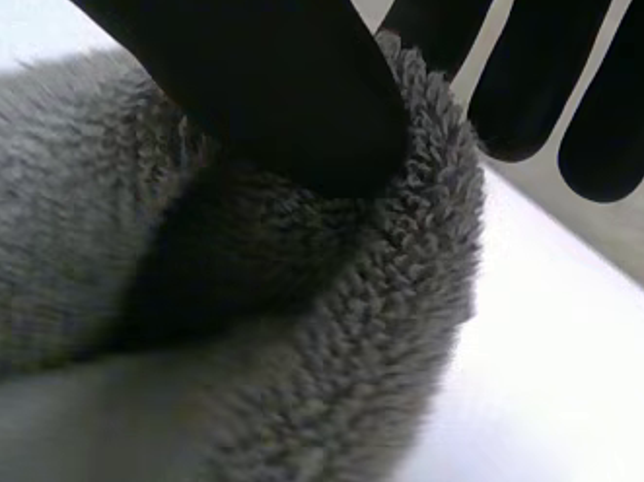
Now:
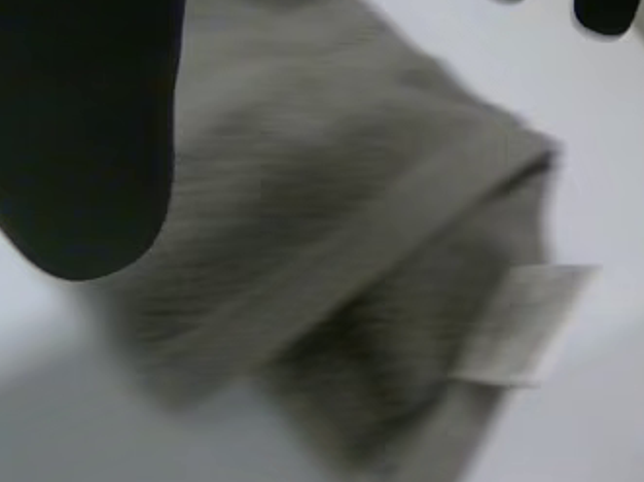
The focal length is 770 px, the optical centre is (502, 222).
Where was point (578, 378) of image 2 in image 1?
out of view
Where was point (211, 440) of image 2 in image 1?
out of view
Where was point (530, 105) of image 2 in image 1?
[556, 434]
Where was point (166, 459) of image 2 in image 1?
out of view
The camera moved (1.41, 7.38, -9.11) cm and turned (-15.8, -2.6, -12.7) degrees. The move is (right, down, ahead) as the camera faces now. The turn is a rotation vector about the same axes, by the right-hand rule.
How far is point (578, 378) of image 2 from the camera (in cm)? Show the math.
Same point in image 1: out of view, so can't triangulate
Depth by eye: about 34.4 cm
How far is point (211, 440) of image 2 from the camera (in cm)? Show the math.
Same point in image 1: out of view, so can't triangulate
Depth by eye: about 22.7 cm
